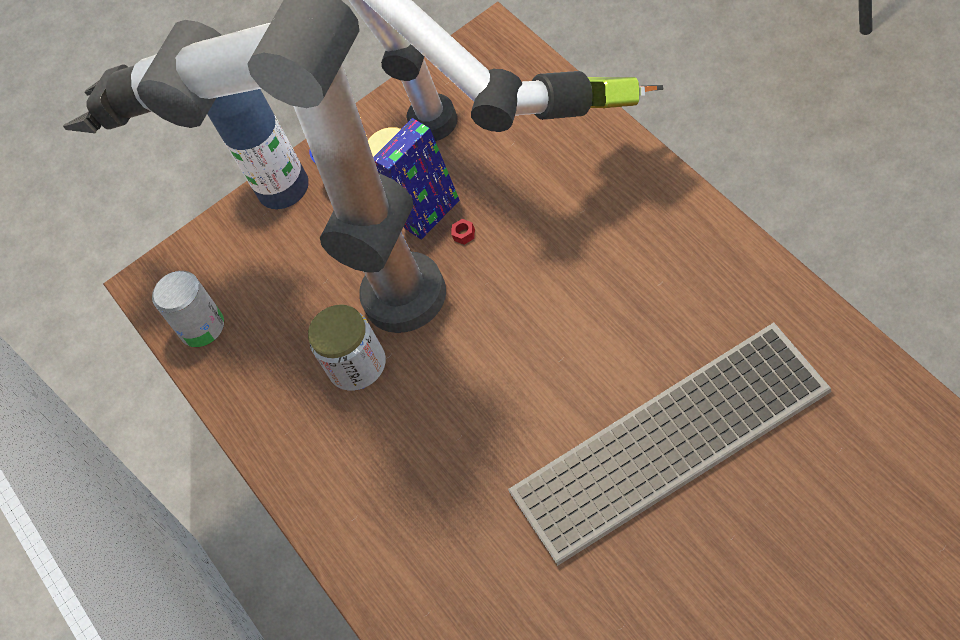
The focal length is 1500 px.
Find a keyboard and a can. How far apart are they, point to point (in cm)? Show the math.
Keyboard: pixel (667, 442), depth: about 201.0 cm
Can: pixel (188, 308), depth: about 221.7 cm
Offset across the image: about 70.5 cm
Depth offset = 221.7 - 201.0 = 20.7 cm
Total distance = sqrt(offset across the image^2 + depth offset^2) = sqrt(70.5^2 + 20.7^2) = 73.5 cm
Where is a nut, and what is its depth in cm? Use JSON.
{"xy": [465, 236], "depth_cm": 227.2}
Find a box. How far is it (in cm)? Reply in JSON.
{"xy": [419, 175], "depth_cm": 222.4}
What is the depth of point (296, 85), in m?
1.752
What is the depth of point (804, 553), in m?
1.902
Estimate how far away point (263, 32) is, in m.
1.788
